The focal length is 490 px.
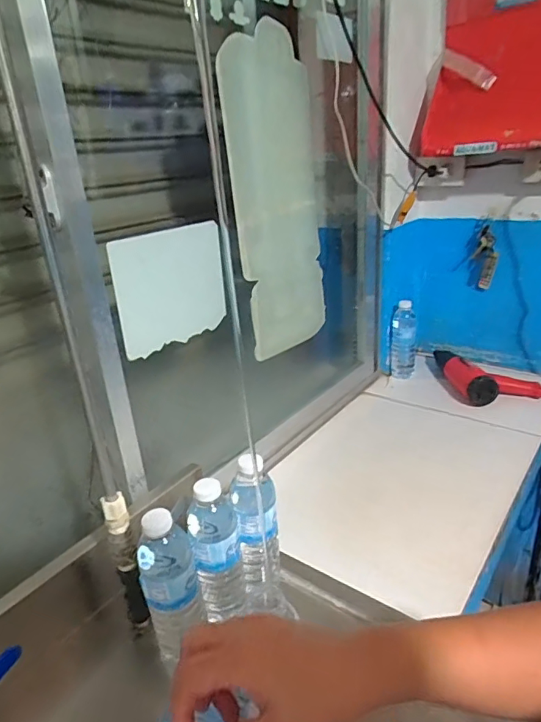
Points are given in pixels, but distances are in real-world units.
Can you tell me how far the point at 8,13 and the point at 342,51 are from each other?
0.544 metres

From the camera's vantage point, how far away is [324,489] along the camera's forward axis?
2.926 ft

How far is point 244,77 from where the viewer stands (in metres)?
0.743

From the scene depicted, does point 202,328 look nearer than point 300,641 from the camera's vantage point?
No

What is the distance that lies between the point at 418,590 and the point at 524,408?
0.626m

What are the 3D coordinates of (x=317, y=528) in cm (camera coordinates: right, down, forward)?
(7.7, 27.2, 79.3)

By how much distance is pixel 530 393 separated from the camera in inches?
45.95

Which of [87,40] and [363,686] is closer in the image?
[363,686]

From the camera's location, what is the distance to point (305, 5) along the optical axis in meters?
0.809

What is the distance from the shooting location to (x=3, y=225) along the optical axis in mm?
769

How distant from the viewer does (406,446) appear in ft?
3.409

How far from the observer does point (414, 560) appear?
0.757 meters

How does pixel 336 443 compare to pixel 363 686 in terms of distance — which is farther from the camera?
pixel 336 443

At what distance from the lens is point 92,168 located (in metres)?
0.899

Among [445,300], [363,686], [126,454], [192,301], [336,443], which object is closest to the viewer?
[363,686]

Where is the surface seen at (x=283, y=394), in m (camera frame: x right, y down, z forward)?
(0.030, 0.082, 1.180)

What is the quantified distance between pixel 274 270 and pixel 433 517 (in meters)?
0.529

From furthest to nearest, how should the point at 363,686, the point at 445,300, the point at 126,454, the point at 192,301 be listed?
the point at 445,300 > the point at 192,301 > the point at 126,454 > the point at 363,686

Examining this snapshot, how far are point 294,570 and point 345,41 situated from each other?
85.5cm

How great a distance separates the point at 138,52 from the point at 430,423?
0.943m

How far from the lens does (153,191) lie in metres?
0.976

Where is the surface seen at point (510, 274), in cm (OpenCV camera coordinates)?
(59.7, -21.5, 121.5)

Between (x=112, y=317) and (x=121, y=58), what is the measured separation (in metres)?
0.586
